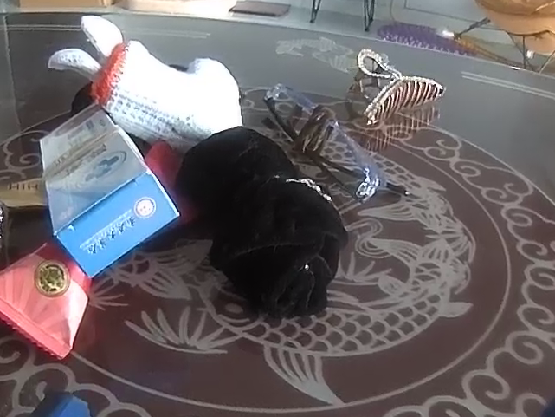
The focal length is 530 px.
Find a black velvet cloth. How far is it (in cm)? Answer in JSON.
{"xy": [280, 237], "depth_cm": 20.1}
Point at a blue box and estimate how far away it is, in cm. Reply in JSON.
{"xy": [106, 201], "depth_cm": 17.0}
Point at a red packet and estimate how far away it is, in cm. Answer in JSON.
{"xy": [39, 296], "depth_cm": 18.3}
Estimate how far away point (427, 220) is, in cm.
27.9
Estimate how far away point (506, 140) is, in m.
0.375
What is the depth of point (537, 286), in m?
0.244
